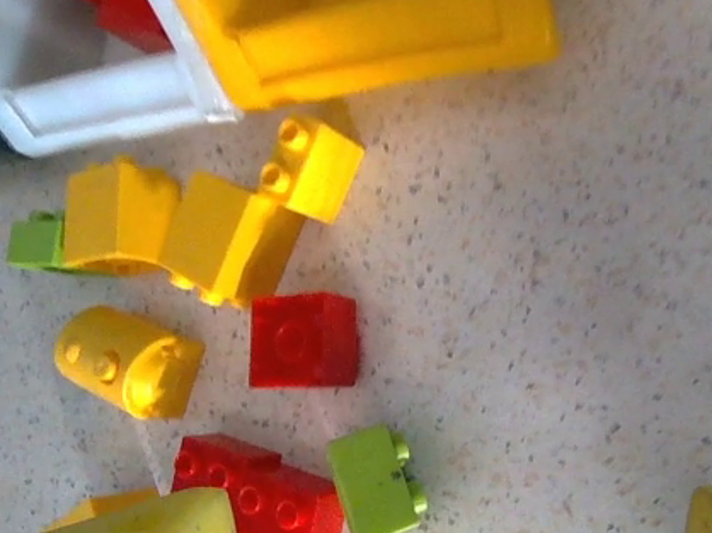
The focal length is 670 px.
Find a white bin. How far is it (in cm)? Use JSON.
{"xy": [58, 84], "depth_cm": 26.3}
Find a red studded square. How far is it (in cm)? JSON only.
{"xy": [304, 336], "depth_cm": 22.5}
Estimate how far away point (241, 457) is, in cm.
23.1
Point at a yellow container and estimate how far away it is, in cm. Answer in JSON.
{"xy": [297, 24], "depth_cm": 21.6}
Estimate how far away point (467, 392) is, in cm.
22.2
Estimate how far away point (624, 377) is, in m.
0.20
